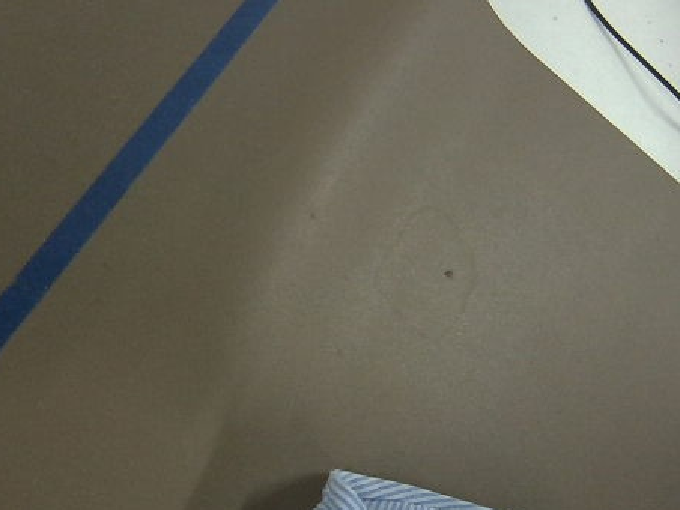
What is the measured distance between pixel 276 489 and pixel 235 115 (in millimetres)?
131

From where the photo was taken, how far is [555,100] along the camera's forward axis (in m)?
0.32

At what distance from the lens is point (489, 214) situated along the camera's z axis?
0.959 ft

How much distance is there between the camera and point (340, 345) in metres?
0.25

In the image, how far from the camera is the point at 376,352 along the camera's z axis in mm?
256

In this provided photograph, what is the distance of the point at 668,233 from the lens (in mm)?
335

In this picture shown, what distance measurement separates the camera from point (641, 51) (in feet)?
1.70

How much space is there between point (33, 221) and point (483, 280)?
0.17 metres

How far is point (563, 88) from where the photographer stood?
327 millimetres

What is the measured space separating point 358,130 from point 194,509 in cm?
15.0

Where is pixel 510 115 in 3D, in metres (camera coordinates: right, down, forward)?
(0.074, -0.061, 0.309)

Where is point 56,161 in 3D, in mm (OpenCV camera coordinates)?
(-92, -30, 221)

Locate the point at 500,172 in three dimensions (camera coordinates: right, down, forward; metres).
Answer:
(0.067, -0.035, 0.300)

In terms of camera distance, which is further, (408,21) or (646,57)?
(646,57)

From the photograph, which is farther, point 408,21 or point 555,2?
point 555,2

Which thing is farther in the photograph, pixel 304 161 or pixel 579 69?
pixel 579 69

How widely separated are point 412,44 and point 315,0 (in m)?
0.04

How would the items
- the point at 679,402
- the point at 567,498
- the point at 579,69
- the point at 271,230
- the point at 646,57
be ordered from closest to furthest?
1. the point at 271,230
2. the point at 567,498
3. the point at 679,402
4. the point at 579,69
5. the point at 646,57

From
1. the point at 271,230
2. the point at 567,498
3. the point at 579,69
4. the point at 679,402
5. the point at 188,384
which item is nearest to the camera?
the point at 188,384

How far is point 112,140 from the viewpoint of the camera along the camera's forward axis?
9.08 inches

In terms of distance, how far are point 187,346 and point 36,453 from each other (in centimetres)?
5.5

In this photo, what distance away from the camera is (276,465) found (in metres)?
0.23

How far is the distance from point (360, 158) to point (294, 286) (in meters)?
0.06
